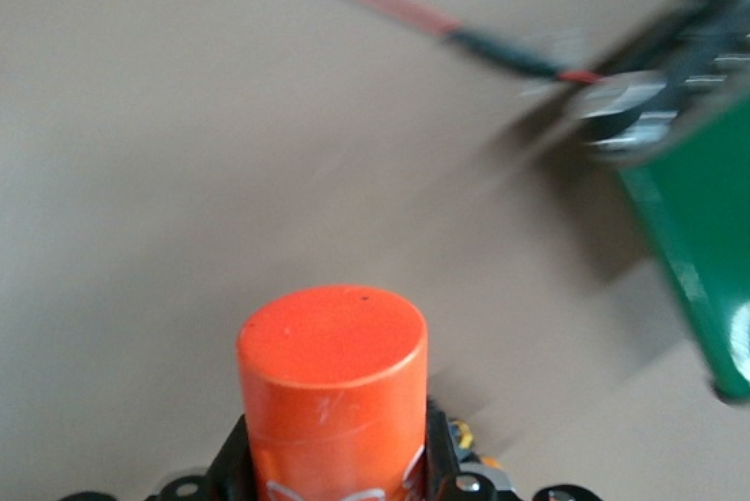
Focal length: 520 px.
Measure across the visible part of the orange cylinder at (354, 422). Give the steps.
Real span ≈ 4.3 cm
Endpoints: (247, 422), (425, 422)
Span in the image = 425 - 247 = 178 px
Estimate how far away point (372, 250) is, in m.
0.264
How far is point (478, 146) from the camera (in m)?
0.255
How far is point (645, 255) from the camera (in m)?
0.299
